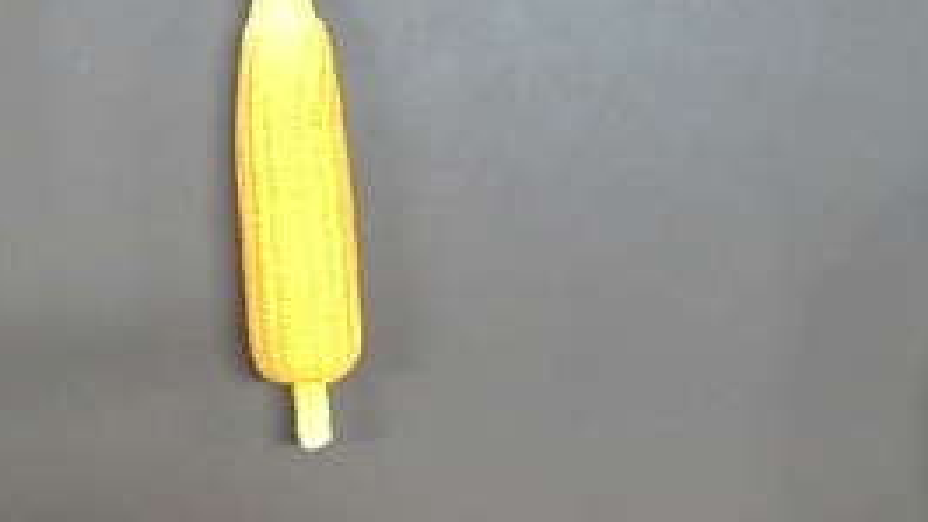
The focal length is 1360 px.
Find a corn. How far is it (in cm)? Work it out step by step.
Location: (288, 138)
Edge pixels: (238, 201), (353, 194)
Apparent size = sqrt((353 - 238)**2 + (201 - 194)**2) = 115 px
Actual size ~ 4.8 cm
Distance from the camera = focal length * actual size / apparent size = 1360 * 4.8 / 115 = 56.8 cm
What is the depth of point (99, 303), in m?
0.603
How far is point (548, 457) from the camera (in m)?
0.613
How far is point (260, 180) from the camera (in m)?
0.555
